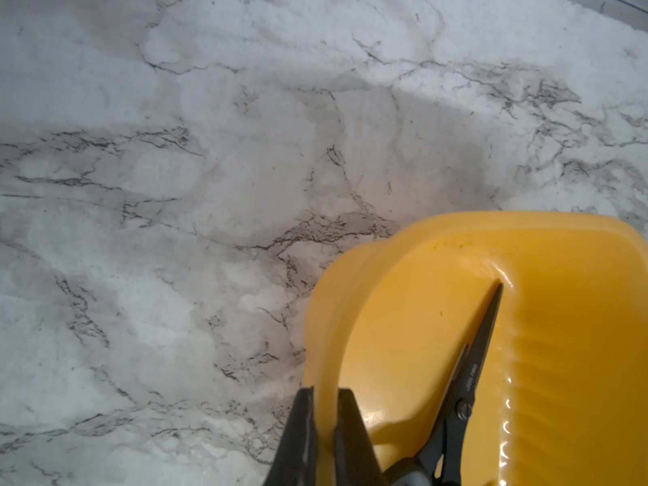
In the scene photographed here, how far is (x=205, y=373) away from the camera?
15.2 centimetres

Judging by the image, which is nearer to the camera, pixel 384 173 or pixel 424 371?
pixel 424 371

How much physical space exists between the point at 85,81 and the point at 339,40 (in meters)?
0.15

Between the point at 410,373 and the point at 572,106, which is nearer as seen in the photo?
the point at 410,373

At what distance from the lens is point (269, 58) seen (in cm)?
16.7

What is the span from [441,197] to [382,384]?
119 mm

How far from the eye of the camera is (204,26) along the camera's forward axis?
16.0cm

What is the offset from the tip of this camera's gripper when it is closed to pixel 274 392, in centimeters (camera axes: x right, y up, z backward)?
(-2.8, -3.1, -6.5)

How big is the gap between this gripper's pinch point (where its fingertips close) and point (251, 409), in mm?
84

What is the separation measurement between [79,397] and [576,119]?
371 mm

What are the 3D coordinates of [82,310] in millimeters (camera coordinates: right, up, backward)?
(-127, -33, -141)

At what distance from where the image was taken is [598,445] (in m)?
0.14

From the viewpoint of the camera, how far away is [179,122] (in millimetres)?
155

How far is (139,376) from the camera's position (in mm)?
145

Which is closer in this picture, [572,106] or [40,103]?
[40,103]

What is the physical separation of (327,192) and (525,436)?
18.6cm

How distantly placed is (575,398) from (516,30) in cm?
23.5

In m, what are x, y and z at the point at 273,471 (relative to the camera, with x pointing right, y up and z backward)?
(-0.011, -0.047, -0.059)

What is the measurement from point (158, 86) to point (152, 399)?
0.533ft

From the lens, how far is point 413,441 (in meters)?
0.15

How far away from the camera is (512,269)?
0.517 feet

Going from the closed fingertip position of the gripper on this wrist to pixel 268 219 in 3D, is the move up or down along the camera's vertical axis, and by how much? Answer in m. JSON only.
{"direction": "up", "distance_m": 0.065}

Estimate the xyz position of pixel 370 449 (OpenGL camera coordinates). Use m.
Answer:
(0.011, -0.047, -0.065)

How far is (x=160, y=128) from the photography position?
0.15 meters

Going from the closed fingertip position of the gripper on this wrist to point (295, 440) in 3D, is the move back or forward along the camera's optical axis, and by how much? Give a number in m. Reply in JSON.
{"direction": "back", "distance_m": 0.027}
